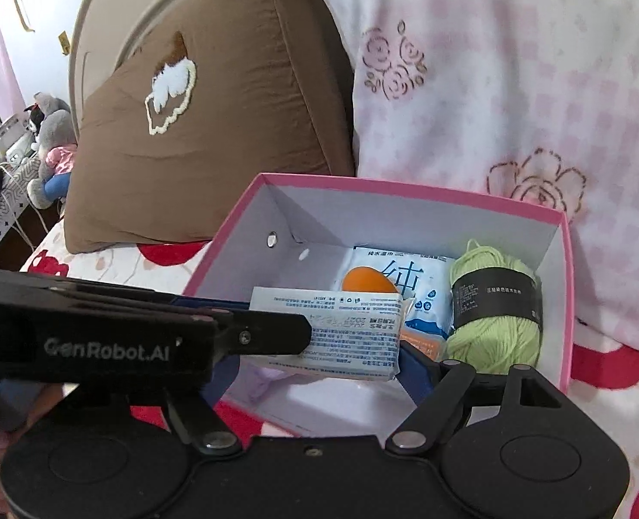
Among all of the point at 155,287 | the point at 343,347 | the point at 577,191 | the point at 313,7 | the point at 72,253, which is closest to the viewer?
the point at 343,347

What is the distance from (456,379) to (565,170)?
0.225 meters

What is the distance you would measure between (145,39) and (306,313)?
21.19 inches

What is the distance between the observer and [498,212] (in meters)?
0.228

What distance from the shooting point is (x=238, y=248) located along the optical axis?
0.996ft

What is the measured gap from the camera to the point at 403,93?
24.7cm

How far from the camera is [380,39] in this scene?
22.7 centimetres

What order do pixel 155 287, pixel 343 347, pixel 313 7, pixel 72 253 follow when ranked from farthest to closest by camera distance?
pixel 72 253 → pixel 155 287 → pixel 313 7 → pixel 343 347

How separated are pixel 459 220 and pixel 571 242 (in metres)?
0.109

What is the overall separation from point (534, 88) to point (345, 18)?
19.0 cm

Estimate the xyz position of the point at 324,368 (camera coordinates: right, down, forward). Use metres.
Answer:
(0.002, 0.046, 0.130)

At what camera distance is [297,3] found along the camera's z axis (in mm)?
257

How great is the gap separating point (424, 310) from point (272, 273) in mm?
171

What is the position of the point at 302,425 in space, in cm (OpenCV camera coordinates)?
(-1.5, 15.1, 26.4)

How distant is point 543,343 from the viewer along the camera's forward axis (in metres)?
0.195

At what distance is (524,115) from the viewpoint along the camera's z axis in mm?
197

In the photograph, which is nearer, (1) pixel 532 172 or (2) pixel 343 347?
(2) pixel 343 347

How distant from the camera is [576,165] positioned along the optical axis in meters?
0.188

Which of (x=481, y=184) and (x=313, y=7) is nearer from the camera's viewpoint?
(x=481, y=184)

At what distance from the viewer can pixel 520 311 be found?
0.202 m

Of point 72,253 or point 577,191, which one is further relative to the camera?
point 72,253

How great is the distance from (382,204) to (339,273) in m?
0.099

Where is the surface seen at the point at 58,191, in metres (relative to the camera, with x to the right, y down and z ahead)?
(-0.910, -0.254, 0.831)
